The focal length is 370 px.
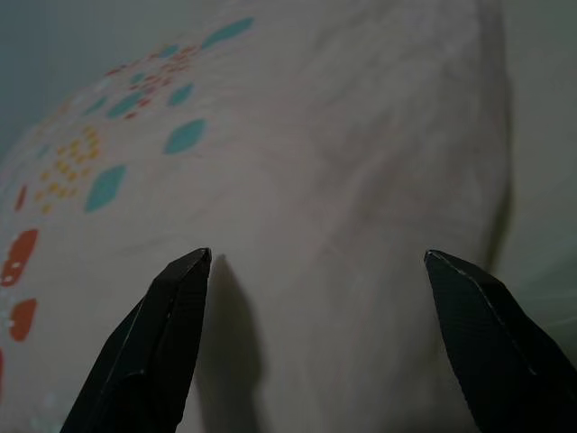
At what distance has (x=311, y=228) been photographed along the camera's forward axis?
0.12 meters

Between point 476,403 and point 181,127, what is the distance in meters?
0.17

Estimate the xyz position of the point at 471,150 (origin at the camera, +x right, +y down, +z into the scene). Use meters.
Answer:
(0.081, -0.028, 0.159)

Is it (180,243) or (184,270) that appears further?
(180,243)

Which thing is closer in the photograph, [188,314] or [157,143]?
[188,314]

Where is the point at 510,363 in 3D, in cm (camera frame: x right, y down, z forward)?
(4.4, 3.0, 7.1)

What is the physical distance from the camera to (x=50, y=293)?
0.509 feet

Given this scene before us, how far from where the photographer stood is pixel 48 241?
181mm

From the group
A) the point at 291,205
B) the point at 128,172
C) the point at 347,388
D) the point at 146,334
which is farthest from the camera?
the point at 128,172

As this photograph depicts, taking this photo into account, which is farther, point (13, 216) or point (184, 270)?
point (13, 216)

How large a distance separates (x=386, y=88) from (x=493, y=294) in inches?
4.53

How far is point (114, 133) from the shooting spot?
0.716 feet

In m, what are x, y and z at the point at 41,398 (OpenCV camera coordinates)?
(-0.087, 0.066, 0.128)

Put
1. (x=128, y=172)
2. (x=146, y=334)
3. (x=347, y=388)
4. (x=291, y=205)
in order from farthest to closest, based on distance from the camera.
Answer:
(x=128, y=172) > (x=291, y=205) > (x=347, y=388) > (x=146, y=334)

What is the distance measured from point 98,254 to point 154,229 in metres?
0.03

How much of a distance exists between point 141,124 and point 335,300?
16.2 cm

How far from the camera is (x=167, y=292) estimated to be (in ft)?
0.27

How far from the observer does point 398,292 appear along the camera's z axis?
0.364 feet

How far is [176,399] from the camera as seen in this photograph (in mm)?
79

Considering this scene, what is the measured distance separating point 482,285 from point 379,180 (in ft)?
0.20

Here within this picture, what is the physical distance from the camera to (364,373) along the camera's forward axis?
9.9 centimetres

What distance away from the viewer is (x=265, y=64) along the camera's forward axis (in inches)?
7.95

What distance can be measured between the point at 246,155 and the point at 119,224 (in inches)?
2.56
